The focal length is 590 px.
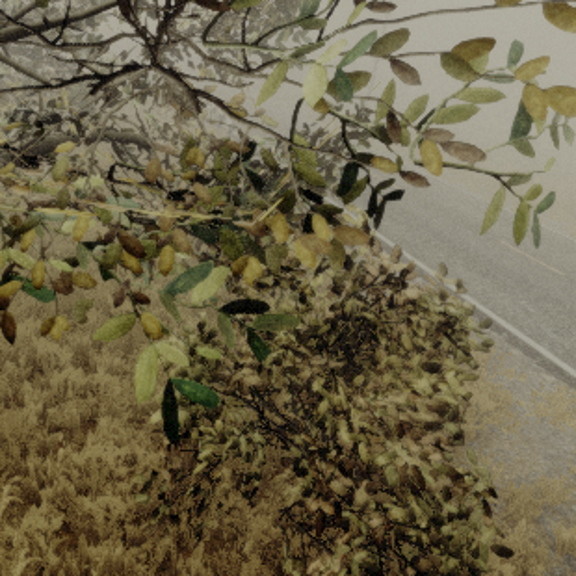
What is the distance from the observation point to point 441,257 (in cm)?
1558

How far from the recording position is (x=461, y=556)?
199 inches

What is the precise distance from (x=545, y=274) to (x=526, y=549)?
9.84 m

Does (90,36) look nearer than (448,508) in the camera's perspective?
No

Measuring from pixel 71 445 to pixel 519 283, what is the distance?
36.1 feet

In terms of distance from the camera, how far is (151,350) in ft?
7.39

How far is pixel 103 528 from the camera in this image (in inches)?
237

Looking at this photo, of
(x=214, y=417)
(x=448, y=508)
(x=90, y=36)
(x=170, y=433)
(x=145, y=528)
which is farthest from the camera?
(x=90, y=36)

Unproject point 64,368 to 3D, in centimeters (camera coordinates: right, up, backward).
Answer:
(-299, -106, -783)

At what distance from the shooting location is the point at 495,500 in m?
5.21

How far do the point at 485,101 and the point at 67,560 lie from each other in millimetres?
5265

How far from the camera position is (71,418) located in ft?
23.9

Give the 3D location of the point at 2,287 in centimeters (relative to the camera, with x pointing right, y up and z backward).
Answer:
(-104, 0, -206)

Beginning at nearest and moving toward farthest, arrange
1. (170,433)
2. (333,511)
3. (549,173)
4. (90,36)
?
(170,433), (333,511), (90,36), (549,173)

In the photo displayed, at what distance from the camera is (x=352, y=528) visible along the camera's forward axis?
4934mm

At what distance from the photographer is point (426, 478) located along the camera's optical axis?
14.9ft

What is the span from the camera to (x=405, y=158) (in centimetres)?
3060

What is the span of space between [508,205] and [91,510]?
2117 centimetres

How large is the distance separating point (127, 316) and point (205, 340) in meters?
3.01

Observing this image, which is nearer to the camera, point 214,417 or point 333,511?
point 333,511

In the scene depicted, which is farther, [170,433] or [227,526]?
[227,526]

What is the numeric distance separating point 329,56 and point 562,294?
45.7 feet
